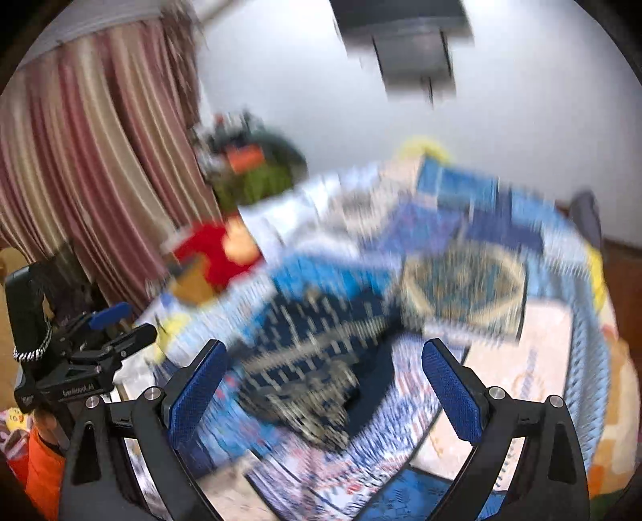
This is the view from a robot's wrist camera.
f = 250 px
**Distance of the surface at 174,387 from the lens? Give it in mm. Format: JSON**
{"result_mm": 70}

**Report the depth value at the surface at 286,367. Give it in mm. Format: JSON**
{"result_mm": 312}

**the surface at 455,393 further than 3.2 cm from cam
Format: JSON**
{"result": true}

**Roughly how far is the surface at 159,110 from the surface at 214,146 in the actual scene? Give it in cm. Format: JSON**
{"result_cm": 57.5}

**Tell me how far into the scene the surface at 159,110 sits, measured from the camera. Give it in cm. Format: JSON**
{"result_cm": 123.5}

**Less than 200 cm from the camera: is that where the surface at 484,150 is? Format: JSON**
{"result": true}

